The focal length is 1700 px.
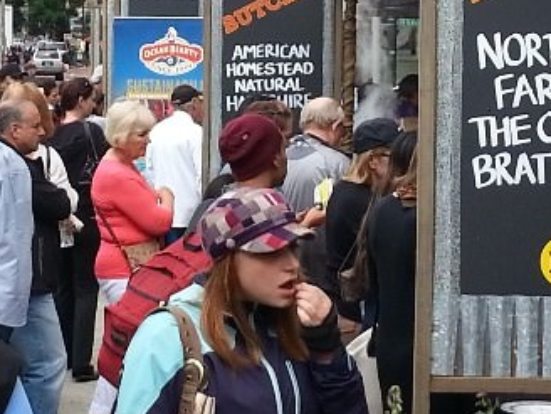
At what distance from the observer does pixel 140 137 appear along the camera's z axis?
8764 mm

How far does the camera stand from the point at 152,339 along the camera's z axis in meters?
3.85

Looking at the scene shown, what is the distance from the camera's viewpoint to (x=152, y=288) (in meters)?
5.70

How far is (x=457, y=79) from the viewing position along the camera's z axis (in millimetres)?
4934

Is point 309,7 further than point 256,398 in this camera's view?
Yes

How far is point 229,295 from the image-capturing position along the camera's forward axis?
3910mm

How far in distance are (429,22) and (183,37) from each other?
41.0 ft

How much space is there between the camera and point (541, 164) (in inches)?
195

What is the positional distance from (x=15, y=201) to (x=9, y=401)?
12.4ft

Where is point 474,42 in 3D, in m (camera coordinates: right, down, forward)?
(0.57, -0.47, 4.93)

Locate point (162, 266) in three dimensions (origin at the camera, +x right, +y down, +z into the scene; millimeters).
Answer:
(-386, 203, 5786)

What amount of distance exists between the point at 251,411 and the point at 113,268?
495 cm

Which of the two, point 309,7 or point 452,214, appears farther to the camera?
point 309,7

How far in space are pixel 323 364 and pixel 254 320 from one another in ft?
0.66

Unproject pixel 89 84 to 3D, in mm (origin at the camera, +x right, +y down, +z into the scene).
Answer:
(-1274, -837, 11628)

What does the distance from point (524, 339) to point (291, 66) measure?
6.98 m

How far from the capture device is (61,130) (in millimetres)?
11203

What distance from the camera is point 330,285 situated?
7.19 meters

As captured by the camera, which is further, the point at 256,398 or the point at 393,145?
the point at 393,145

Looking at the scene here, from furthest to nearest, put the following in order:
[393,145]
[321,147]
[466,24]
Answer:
1. [321,147]
2. [393,145]
3. [466,24]

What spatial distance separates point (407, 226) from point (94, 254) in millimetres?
4982

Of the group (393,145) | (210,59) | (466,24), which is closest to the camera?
(466,24)

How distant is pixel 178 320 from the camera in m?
3.87
